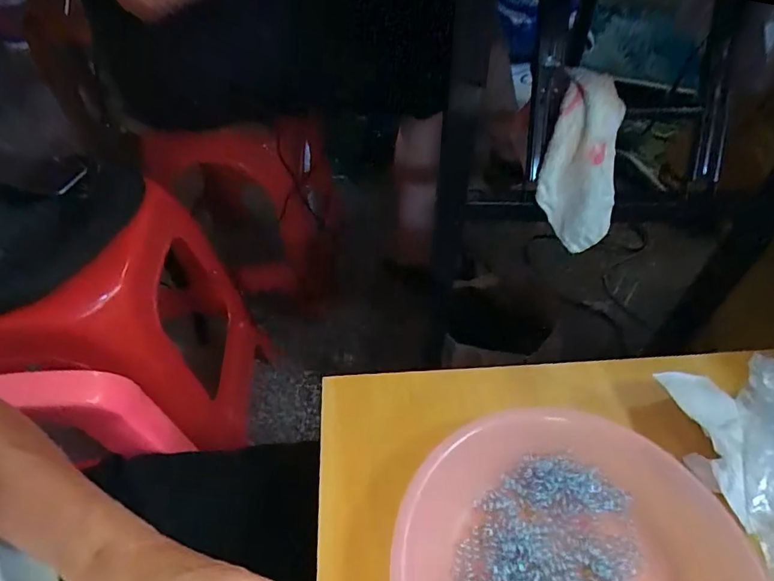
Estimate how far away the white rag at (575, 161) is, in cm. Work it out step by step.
Opposite edges: (594, 71), (570, 253)
Real size ~ 19.1 cm
Size in the image = sqrt((594 - 570)**2 + (253 - 71)**2) = 184 px
Focal length ~ 480 px
Depth = focal length * real size / size in the image = 480 * 19.1 / 184 = 49.8 cm
